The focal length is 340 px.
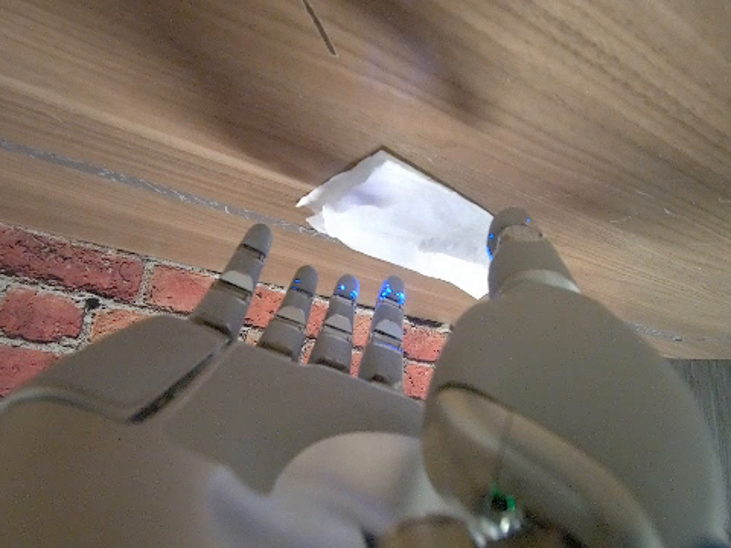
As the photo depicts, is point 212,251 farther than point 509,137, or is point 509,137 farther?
point 212,251

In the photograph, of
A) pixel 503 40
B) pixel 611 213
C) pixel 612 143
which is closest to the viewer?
pixel 503 40

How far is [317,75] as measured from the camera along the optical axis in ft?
0.48

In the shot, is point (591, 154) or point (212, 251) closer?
point (591, 154)

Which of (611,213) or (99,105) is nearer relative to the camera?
(99,105)

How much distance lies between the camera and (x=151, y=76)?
161mm

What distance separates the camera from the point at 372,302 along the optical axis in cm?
57.4

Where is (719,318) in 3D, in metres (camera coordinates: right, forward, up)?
(0.415, 0.404, -0.050)

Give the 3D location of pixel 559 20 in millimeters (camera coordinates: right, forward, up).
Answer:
(64, 115, 77)

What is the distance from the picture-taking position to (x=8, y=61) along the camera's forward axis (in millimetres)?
163

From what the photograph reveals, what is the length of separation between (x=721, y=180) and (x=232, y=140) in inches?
10.31

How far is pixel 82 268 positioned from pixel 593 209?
574 millimetres

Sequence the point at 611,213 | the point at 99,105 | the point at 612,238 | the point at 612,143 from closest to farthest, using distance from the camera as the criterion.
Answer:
the point at 612,143
the point at 99,105
the point at 611,213
the point at 612,238

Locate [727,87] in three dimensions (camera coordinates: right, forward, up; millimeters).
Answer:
(134, 130, 63)

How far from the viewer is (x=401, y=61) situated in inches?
5.37

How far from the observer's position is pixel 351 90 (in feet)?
0.50

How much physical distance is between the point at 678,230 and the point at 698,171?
72 mm

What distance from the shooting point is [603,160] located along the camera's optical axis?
17.5cm

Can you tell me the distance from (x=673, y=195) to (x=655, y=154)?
0.04 metres

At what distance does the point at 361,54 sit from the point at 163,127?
0.13 meters

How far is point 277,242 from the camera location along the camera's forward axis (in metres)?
0.36

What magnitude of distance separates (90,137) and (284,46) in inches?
6.39

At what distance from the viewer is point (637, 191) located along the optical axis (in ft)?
0.64
